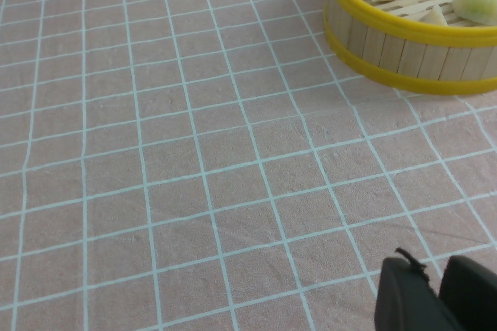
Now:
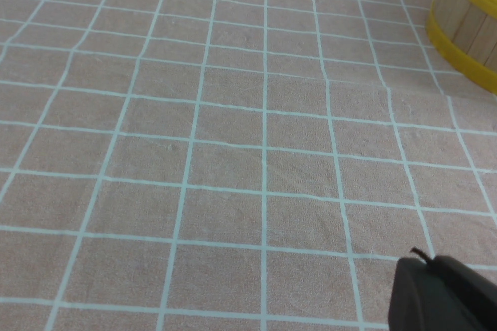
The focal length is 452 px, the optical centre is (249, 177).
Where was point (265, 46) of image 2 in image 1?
[188, 104]
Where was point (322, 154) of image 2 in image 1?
[260, 201]
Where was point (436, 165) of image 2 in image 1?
[355, 180]
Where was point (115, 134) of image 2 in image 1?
[84, 241]
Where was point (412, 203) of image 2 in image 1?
[340, 224]
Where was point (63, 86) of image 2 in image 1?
[27, 208]
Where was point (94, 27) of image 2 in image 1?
[34, 136]
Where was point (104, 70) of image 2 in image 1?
[57, 179]
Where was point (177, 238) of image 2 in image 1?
[161, 323]
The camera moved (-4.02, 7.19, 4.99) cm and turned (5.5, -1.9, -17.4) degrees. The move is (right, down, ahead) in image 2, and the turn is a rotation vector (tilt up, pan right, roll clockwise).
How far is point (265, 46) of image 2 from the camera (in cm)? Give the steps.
In image 1: (188, 104)
Lens distortion: small
Corrected for the turn = (188, 104) rotated by (-5.5, 1.9, 17.4) degrees = (221, 135)
Shift in y = 135 - 46 = 89 px
Pixels from centre = 135 - 177 = -42 px
Depth = (focal length * move down - pixels from centre * move ahead) / shift = (452 * 7.19 - (-42) * 4.99) / 89 = (3249.88 - (-209.58)) / 89 = 3459.46 / 89 = 38.9 cm
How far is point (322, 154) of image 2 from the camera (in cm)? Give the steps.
In image 1: (260, 201)
Lens distortion: small
Corrected for the turn = (260, 201) rotated by (-5.5, 1.9, 17.4) degrees = (261, 249)
Shift in y = 249 - 154 = 95 px
Pixels from centre = 249 - 177 = 72 px
Depth = (focal length * move down - pixels from centre * move ahead) / shift = (452 * 7.19 - 72 * 4.99) / 95 = (3249.88 - 359.28) / 95 = 2890.6 / 95 = 30.4 cm
